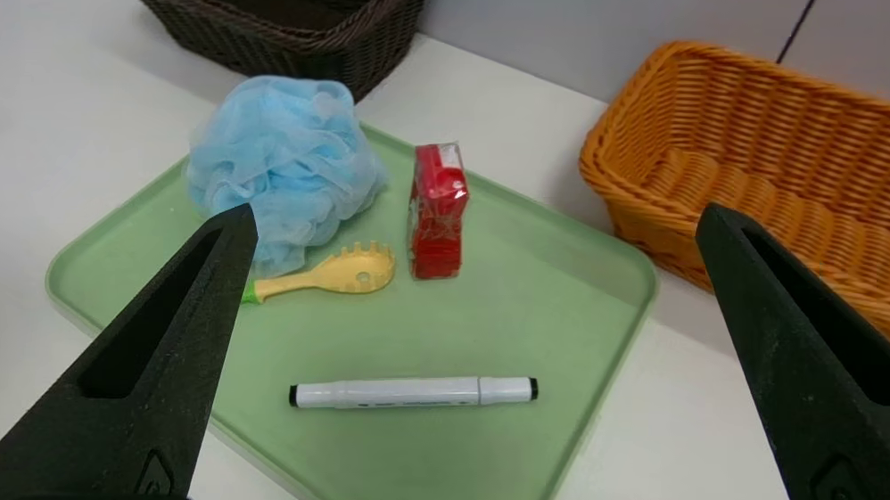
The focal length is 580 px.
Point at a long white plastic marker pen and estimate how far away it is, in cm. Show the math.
Location: (449, 391)
Endpoints: (289, 395), (537, 389)
Size in the image = √((537 - 289)² + (395 - 389)²) = 248 px
Actual size ≈ 15.1 cm
Distance = focal length × actual size / size in the image = 580 × 15.1 / 248 = 35.3 cm
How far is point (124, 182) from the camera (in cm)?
49.0
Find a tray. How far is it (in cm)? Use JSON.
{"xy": [430, 480], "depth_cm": 33.3}
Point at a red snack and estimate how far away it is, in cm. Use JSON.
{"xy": [438, 204], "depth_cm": 35.5}
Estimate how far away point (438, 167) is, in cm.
36.2
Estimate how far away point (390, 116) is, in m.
0.543
